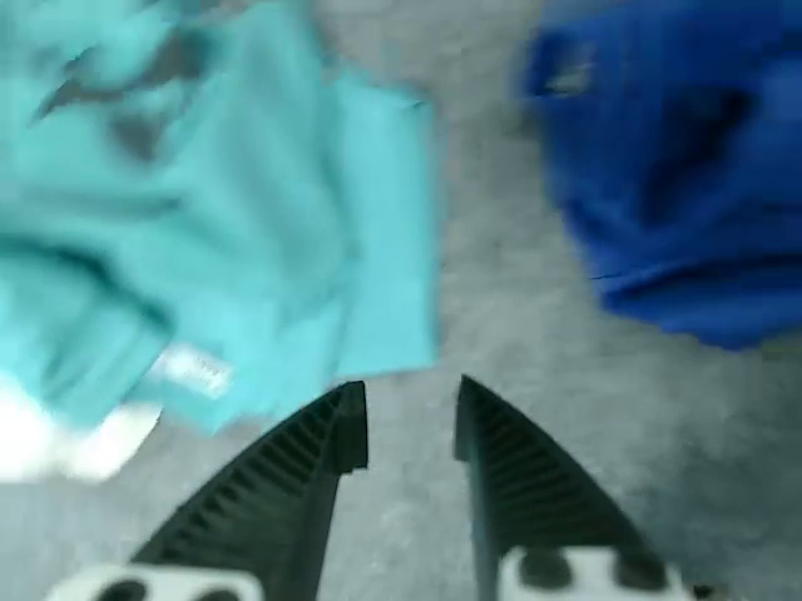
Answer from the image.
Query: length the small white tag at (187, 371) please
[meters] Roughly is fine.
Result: 0.03 m
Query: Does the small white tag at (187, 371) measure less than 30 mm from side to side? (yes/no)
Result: yes
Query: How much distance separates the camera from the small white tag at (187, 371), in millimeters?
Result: 254 mm
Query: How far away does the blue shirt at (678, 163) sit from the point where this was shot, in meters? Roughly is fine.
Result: 0.21 m
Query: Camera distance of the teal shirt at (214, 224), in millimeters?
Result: 213 mm
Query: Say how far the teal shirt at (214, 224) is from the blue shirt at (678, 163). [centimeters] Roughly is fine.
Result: 17 cm
